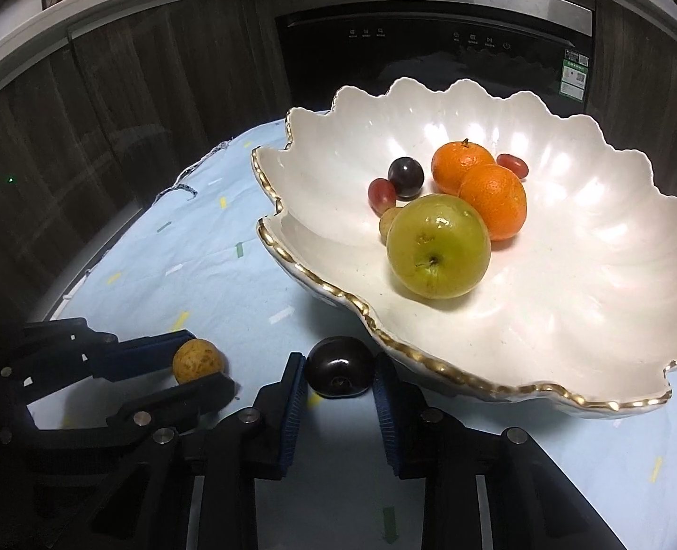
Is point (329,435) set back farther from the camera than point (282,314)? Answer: No.
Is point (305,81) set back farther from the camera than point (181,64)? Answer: Yes.
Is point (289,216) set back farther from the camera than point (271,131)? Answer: No.
